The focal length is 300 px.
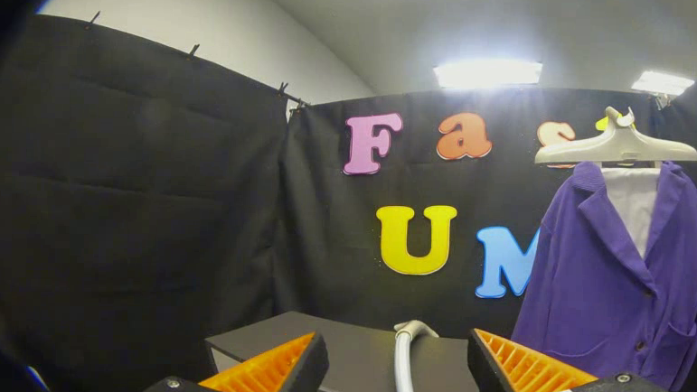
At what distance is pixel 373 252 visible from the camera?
1.145 meters

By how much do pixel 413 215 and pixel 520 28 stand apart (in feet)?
7.268

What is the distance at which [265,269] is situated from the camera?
1.144m

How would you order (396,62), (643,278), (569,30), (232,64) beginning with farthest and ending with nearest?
(396,62), (569,30), (232,64), (643,278)

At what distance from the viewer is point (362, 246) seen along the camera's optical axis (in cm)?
115.4

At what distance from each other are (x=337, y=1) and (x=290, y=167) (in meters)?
1.597

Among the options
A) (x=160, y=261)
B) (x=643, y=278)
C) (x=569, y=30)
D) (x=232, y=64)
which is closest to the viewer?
(x=643, y=278)

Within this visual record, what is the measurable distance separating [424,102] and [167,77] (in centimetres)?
109.4

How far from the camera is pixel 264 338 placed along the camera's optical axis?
1.919 ft

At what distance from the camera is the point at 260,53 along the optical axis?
158.3 centimetres

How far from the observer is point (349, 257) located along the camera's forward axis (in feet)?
3.750

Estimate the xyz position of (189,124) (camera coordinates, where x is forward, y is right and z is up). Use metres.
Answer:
(0.961, -0.599, 0.306)

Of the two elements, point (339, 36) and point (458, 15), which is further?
point (339, 36)

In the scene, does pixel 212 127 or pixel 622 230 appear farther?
pixel 212 127

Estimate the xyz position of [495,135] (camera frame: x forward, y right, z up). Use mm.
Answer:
(1083, 592, 292)

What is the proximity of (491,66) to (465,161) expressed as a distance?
7.543 feet

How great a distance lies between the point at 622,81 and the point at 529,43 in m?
1.449

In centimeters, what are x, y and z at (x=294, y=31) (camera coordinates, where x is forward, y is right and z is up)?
(189.9, -46.4, 142.6)

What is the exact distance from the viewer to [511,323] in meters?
0.847

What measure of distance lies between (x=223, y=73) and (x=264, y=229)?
806mm

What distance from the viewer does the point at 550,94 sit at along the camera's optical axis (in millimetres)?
1031

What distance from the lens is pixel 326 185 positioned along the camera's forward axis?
123.8 cm

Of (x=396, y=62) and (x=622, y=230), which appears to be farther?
(x=396, y=62)
